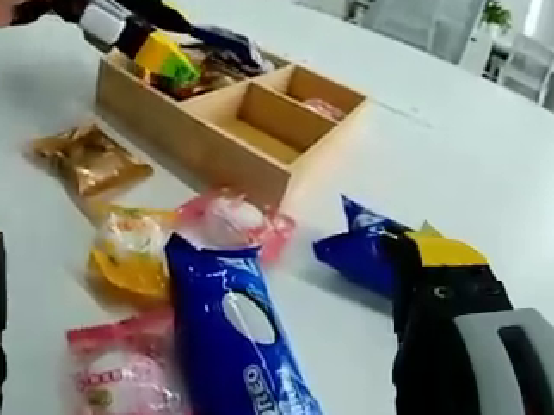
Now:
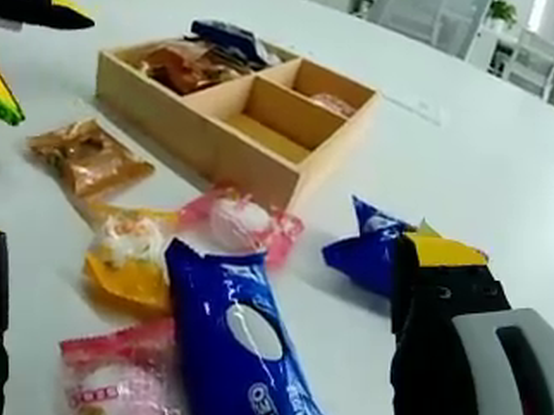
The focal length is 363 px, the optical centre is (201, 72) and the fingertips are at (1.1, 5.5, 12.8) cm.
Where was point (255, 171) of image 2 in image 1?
[248, 172]
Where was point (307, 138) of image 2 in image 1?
[299, 141]
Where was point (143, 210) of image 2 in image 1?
[143, 209]
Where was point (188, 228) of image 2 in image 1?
[186, 224]
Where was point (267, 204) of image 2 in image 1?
[260, 203]
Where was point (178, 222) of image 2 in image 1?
[176, 220]
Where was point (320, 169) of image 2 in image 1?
[311, 170]
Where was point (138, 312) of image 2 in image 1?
[140, 303]
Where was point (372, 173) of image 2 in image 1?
[362, 174]
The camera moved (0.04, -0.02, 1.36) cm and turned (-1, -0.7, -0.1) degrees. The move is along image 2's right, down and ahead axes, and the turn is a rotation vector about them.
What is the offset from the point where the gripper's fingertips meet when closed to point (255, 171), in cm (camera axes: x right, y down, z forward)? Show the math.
In image 1: (248, 172)
Lens distortion: small
Corrected for the turn = (248, 172) rotated by (1, 0.7, 0.1) degrees = (252, 165)
Disparity in y = 165 − 171 = -6 px, too small to triangulate
Estimated depth ≈ 22.2 cm
Right of the camera ≈ 3.4 cm
Down from the camera ≈ 6.2 cm
Offset = (right, down, depth) − fingertips = (3.4, 6.2, 22.2) − (1.1, 5.5, 12.8) = (2.3, 0.7, 9.4) cm
Between the fingers? no
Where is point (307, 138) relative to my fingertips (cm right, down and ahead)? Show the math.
In image 1: (299, 141)
Lens distortion: small
Corrected for the turn = (299, 141) rotated by (1, 0.7, 0.1) degrees = (303, 135)
Disparity in x = 303 − 307 = -4 px, too small to triangulate
Estimated depth ≈ 30.2 cm
Right of the camera ≈ 9.2 cm
Down from the camera ≈ 5.7 cm
Offset = (right, down, depth) − fingertips = (9.2, 5.7, 30.2) − (1.1, 5.5, 12.8) = (8.1, 0.2, 17.4) cm
Between the fingers? no
